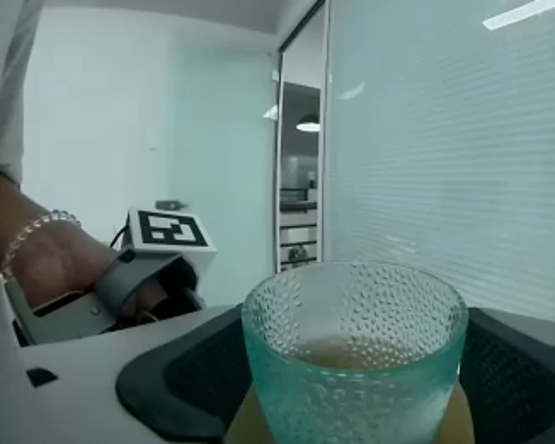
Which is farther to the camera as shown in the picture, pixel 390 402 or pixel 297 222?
pixel 297 222

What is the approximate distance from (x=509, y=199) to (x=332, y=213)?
0.86 meters

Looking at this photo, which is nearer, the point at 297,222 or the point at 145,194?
the point at 145,194

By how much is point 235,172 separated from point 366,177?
1373 millimetres

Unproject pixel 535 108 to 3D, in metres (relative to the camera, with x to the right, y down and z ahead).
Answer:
(0.545, -0.234, 0.338)

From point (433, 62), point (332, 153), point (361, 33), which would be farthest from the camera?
point (332, 153)

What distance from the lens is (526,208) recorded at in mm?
397

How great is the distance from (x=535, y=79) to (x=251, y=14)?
2384 mm

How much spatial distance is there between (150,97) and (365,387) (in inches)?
91.95

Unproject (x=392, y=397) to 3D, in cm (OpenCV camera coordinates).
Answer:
(3.0, 5.3, 6.5)

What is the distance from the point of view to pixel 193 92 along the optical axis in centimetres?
195.8

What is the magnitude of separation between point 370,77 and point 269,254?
1.72 m

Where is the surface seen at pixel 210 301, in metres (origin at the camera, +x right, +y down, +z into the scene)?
(-0.573, 0.669, 2.242)

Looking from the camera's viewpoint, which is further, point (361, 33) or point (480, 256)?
point (361, 33)

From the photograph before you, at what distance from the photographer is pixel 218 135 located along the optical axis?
2.05 metres

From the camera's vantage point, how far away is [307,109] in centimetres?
224.3

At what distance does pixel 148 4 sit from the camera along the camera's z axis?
1.75 meters

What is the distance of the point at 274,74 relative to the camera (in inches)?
80.69

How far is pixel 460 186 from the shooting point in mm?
567

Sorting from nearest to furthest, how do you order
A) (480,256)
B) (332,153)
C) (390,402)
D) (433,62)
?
(390,402) → (480,256) → (433,62) → (332,153)

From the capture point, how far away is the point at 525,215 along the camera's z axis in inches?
15.86

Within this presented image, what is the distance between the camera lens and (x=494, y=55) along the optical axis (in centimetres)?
40.0

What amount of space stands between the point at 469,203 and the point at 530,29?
1.556ft
